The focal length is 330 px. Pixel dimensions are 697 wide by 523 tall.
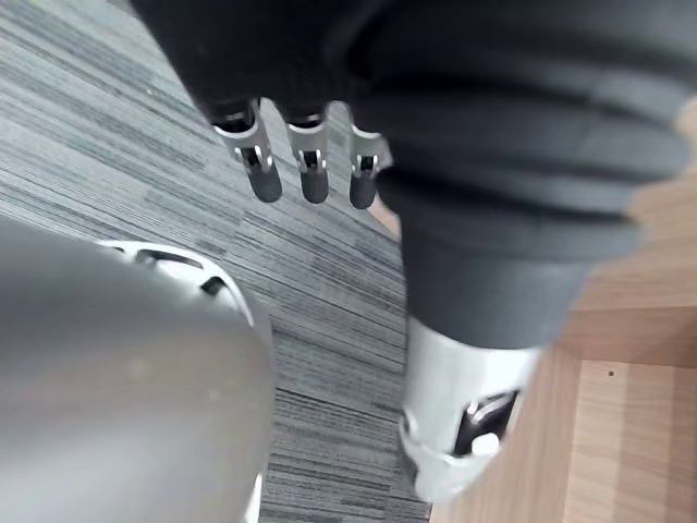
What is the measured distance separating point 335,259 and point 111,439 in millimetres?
588

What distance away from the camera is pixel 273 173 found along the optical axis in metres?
0.16

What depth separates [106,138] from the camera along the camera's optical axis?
50.0 cm

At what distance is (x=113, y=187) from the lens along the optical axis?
0.50m

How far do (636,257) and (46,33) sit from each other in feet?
2.89

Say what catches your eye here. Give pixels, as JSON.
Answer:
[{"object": "wooden cabinet panel", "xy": [644, 435]}]

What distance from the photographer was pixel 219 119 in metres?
0.11

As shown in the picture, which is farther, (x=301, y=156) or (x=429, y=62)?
(x=301, y=156)

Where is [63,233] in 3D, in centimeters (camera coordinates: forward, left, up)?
(46.1, 41.0, 5.1)

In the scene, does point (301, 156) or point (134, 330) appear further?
point (301, 156)

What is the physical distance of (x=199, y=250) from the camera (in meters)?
0.54

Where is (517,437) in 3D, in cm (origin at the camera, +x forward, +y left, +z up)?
(73.1, -35.7, -37.0)

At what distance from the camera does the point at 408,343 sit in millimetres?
64

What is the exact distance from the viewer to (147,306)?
101 millimetres

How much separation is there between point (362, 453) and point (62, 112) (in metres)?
0.74

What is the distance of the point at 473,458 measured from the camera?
78 millimetres

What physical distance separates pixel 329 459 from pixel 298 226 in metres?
0.43

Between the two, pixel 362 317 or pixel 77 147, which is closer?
pixel 77 147
